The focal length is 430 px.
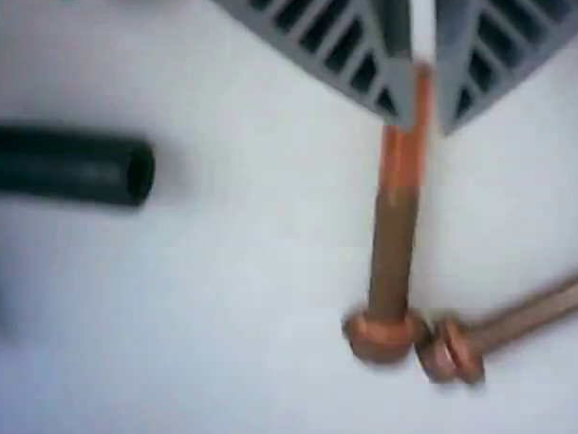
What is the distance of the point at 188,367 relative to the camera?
0.648 feet

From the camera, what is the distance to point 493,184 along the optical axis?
224 millimetres

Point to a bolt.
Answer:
(392, 244)

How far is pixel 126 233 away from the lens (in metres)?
0.211

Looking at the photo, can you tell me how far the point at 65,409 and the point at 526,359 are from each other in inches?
8.41

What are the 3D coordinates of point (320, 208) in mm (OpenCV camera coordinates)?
(16, -4, 221)

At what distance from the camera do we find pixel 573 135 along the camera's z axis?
22.0cm

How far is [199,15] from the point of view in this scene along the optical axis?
23.6 centimetres

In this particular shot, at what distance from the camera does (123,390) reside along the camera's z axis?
19.1 cm

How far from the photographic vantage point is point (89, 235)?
20.8cm

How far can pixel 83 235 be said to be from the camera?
207mm

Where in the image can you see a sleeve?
(70, 165)

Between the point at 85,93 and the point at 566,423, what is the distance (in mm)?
289

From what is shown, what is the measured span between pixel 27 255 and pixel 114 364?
6.5cm

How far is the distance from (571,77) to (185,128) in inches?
7.72

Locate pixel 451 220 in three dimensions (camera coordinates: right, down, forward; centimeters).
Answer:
(8.4, 0.2, 22.7)
